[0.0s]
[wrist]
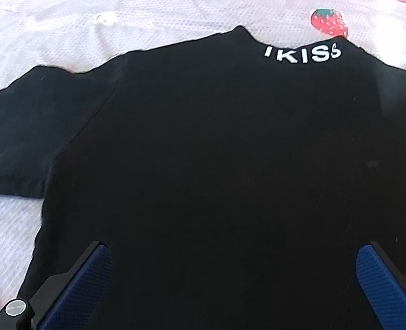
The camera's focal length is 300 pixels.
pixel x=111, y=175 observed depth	206 mm
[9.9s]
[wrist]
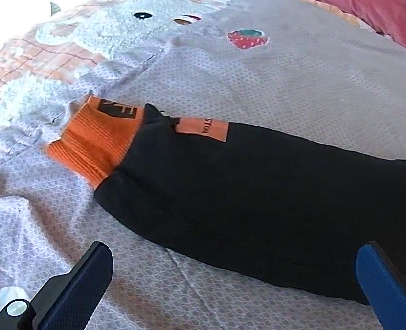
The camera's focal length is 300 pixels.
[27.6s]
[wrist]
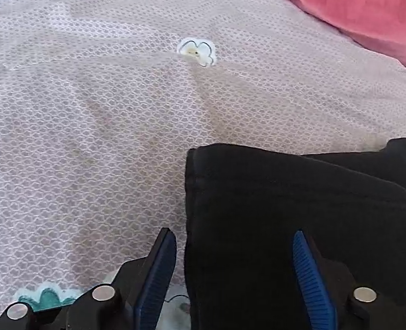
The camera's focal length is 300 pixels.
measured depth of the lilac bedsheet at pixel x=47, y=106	162 mm
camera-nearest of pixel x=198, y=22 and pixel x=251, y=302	Pixel x=251, y=302
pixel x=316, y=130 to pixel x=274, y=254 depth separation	87 mm
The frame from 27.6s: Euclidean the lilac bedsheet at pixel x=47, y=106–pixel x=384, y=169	222 mm
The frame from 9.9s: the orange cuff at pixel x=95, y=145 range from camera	199 mm
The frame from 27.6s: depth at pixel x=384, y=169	179 mm
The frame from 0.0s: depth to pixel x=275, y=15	366 mm
